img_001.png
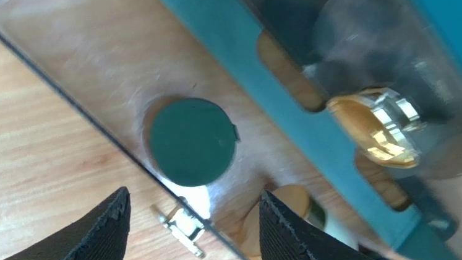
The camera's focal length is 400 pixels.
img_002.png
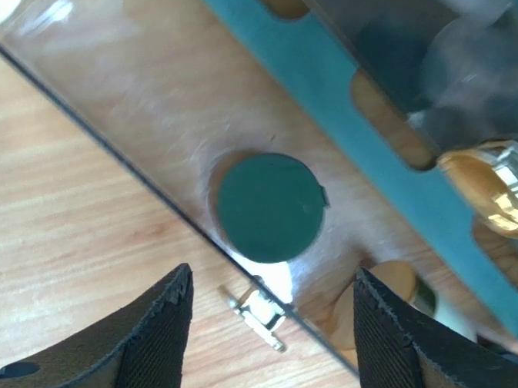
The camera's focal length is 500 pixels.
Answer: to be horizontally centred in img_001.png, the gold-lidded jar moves left.
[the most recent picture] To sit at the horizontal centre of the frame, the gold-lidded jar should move left.
